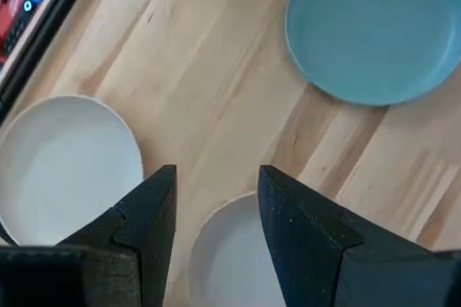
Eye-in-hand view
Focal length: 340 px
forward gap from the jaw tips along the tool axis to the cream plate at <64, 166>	290 millimeters.
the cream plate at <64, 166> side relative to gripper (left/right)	Left.
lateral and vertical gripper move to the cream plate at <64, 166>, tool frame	Left: 174 millimeters; down: 146 millimeters.
